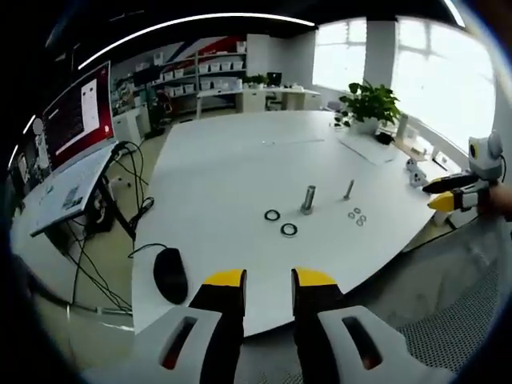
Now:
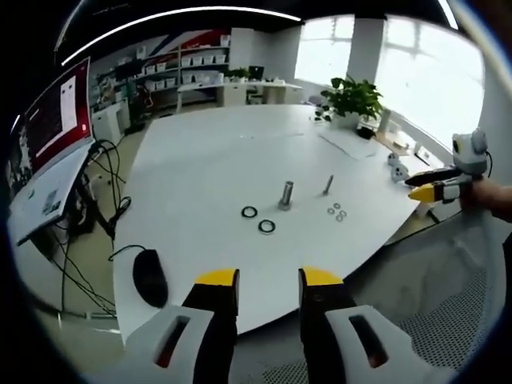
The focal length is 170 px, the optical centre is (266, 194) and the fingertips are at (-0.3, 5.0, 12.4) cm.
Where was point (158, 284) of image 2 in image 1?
[179, 282]
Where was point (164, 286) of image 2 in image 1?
[185, 285]
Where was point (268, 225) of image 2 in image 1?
[291, 228]
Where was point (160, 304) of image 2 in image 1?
[179, 302]
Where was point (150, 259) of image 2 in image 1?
[172, 258]
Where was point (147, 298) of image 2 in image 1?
[168, 296]
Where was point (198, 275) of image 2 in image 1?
[207, 275]
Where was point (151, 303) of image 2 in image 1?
[172, 301]
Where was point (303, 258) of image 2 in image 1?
[323, 261]
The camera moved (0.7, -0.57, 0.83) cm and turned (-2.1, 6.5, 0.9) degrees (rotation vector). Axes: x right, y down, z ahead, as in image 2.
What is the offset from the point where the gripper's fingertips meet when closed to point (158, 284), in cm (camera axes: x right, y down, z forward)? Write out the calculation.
Match in image 1: (179, 282)
Lens distortion: too large to triangulate
Depth by eye ~ 21.2 cm
Right of the camera ~ -18.3 cm
Down from the camera ~ 15.1 cm
From the fingertips = (right, down, depth) - fingertips = (-18.3, 15.1, 21.2) - (-0.3, 5.0, 12.4) = (-18.0, 10.1, 8.8) cm
Between the fingers? no
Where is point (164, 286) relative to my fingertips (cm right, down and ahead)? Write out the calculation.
Match in image 1: (185, 285)
Lens distortion: too large to triangulate
Depth by eye ~ 21.6 cm
Right of the camera ~ -17.2 cm
Down from the camera ~ 15.5 cm
From the fingertips = (right, down, depth) - fingertips = (-17.2, 15.5, 21.6) - (-0.3, 5.0, 12.4) = (-16.9, 10.5, 9.2) cm
Between the fingers? no
